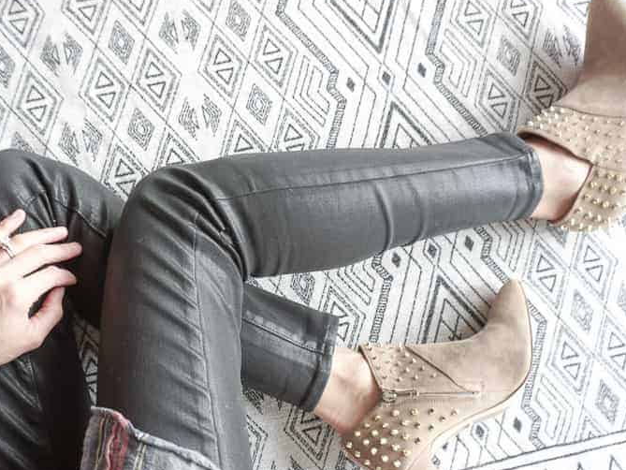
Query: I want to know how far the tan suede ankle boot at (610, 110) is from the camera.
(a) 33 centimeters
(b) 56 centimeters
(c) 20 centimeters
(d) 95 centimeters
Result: d
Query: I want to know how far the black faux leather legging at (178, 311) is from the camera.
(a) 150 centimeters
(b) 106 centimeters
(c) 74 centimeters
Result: c
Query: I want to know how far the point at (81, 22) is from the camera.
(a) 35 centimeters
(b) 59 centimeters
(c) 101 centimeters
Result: c
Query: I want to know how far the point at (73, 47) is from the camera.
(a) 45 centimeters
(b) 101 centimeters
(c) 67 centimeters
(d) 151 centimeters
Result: b
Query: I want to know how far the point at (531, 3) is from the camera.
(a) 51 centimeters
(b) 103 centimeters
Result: b
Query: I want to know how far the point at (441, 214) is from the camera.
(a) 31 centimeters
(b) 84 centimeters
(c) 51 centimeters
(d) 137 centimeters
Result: b
